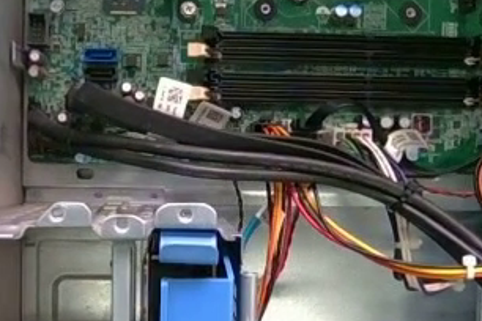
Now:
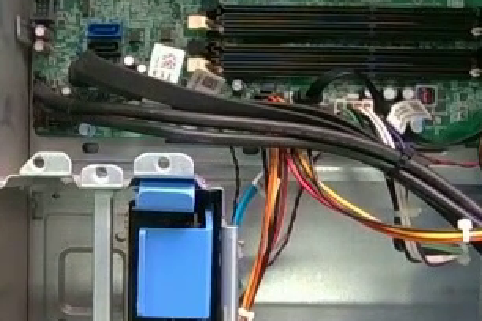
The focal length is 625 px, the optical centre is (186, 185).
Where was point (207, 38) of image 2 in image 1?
[205, 65]
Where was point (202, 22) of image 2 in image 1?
[202, 50]
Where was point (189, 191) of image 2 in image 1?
[212, 241]
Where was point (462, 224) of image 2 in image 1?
[467, 260]
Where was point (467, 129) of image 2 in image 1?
[459, 157]
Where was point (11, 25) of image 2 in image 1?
[7, 51]
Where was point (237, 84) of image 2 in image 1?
[235, 111]
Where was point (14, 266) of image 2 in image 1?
[10, 297]
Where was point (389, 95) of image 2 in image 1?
[386, 123]
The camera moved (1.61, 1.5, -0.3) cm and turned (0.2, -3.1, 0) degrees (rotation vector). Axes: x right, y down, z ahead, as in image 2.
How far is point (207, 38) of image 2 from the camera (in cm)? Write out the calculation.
In image 1: (205, 65)
Lens distortion: small
With the camera's turn undone = (205, 65) rotated by (-0.2, 3.1, 0) degrees = (239, 67)
Parallax in x = 239 - 207 = 32 px
Pixels from centre = 239 - 186 = 53 px
Depth = (focal length * move right - pixels from centre * move ahead) / parallax = (625 * 1.61 - 53 * (-0.3)) / 32 = (1006.25 - (-15.9)) / 32 = 1022.15 / 32 = 31.9 cm
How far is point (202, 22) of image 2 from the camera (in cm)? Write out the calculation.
In image 1: (202, 50)
Lens distortion: small
With the camera's turn undone = (202, 50) rotated by (-0.2, 3.1, 0) degrees = (236, 52)
Parallax in x = 236 - 202 = 34 px
Pixels from centre = 236 - 186 = 50 px
Depth = (focal length * move right - pixels from centre * move ahead) / parallax = (625 * 1.61 - 50 * (-0.3)) / 34 = (1006.25 - (-15)) / 34 = 1021.25 / 34 = 30.0 cm
